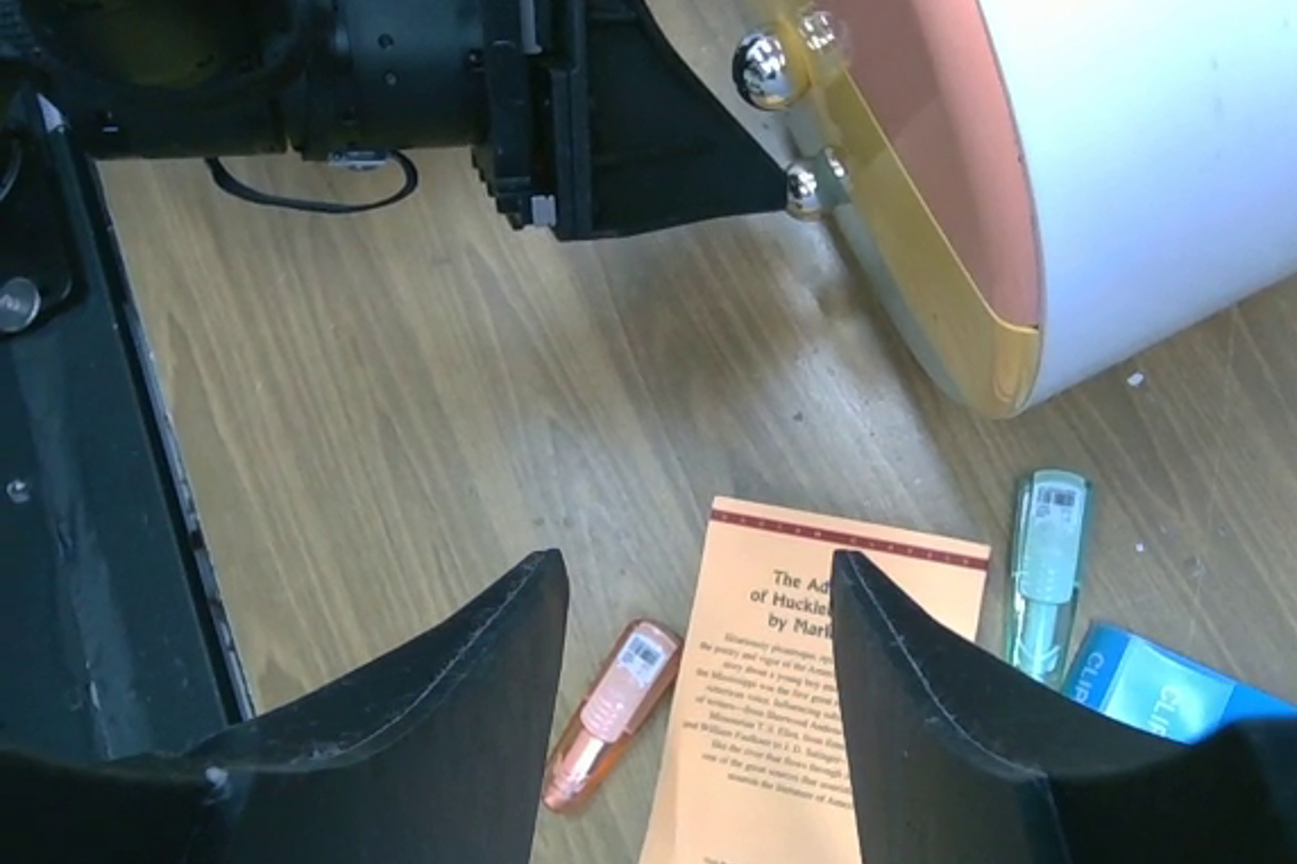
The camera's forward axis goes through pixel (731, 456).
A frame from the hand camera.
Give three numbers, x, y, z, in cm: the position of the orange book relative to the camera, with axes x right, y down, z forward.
2.3, 11.5, 32.7
